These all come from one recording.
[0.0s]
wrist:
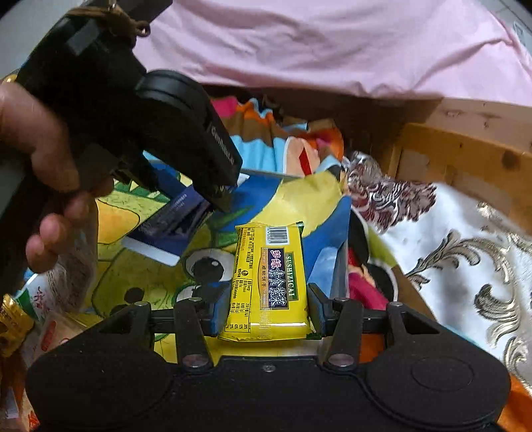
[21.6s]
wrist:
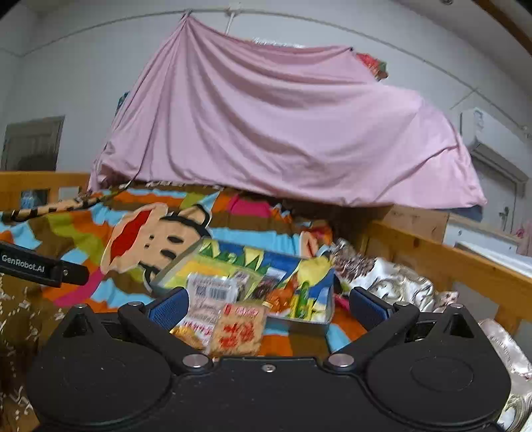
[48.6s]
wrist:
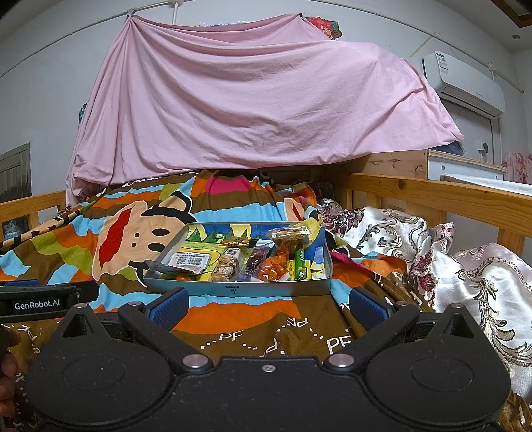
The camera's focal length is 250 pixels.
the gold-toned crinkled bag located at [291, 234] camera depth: 48.5 cm
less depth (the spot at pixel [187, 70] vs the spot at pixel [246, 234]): The spot at pixel [246, 234]
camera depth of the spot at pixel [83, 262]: 46.8 cm
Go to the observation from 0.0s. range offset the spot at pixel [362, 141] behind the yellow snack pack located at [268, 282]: 44.1 cm
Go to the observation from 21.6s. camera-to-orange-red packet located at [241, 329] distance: 34.6 cm
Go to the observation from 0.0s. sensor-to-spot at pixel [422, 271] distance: 18.5 cm
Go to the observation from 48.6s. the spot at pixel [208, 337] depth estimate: 30.6 cm
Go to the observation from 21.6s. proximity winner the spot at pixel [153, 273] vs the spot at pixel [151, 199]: The spot at pixel [153, 273]
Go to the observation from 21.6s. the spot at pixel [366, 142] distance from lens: 74.2 cm
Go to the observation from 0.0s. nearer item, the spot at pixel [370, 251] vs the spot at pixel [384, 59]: The spot at pixel [370, 251]
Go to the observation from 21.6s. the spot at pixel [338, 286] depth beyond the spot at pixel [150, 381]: 50.8 cm
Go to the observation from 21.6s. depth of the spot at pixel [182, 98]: 96.5 cm
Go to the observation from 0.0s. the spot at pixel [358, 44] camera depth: 36.1 cm
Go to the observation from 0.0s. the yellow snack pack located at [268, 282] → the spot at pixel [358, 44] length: 47.9 cm
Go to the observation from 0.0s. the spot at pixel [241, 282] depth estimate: 14.6 cm
